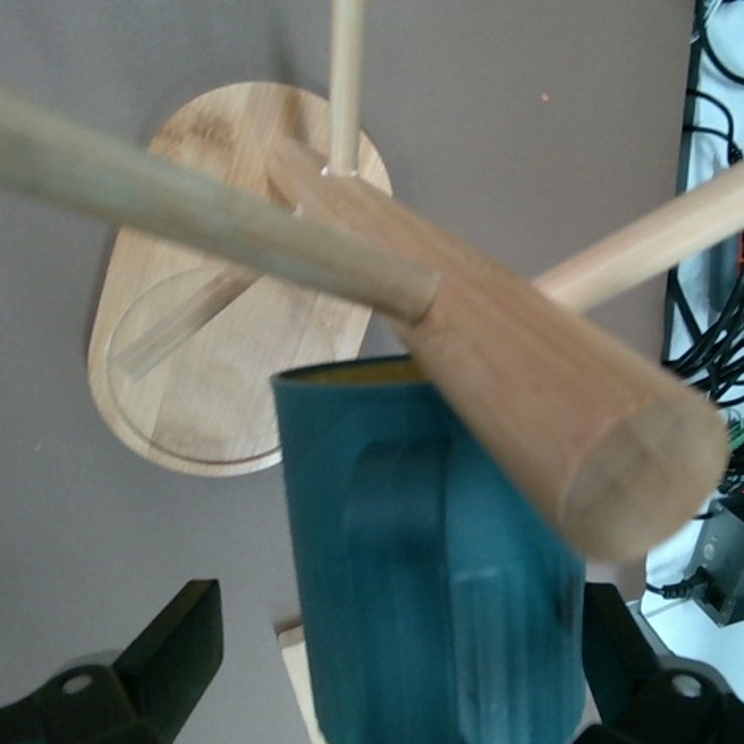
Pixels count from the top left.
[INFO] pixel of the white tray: no white tray visible
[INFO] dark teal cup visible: Y
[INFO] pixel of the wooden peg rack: 546,380
